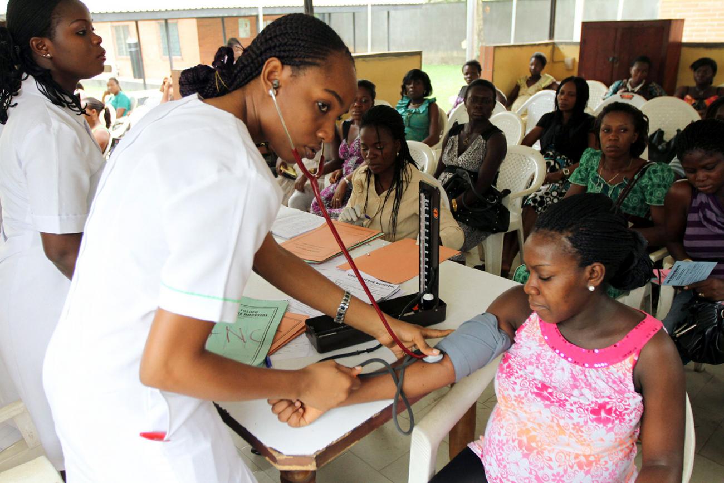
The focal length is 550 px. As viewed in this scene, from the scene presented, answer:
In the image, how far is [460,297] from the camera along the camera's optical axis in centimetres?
155

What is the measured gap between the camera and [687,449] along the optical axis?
111 centimetres

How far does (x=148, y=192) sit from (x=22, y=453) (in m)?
1.05

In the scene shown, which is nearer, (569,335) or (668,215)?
(569,335)

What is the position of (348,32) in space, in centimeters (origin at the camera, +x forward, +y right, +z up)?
(935, -22, 355)

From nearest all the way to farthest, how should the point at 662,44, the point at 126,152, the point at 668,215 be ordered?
the point at 126,152 < the point at 668,215 < the point at 662,44

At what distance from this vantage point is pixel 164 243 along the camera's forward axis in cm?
71

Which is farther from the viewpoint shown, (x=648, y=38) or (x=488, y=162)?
(x=648, y=38)

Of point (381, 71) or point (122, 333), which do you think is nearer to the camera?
point (122, 333)

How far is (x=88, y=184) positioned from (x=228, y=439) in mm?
746

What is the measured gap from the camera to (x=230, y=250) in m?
0.67

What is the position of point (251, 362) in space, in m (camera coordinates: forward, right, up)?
(1.21, -0.24, -0.27)

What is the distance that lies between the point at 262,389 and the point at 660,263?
209 centimetres

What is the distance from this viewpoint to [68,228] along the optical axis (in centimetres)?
125

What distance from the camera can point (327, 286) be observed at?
121 centimetres

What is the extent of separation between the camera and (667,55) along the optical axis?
20.7ft

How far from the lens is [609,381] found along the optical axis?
43.4 inches

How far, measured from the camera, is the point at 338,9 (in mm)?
8953

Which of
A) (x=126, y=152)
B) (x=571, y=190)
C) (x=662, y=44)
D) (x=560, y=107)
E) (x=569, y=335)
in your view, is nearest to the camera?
(x=126, y=152)

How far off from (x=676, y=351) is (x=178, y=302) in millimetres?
952

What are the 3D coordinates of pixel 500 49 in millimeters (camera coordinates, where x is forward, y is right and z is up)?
(7781, 1955, 2715)

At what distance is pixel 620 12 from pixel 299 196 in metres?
7.65

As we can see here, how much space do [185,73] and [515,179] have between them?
2.64 m
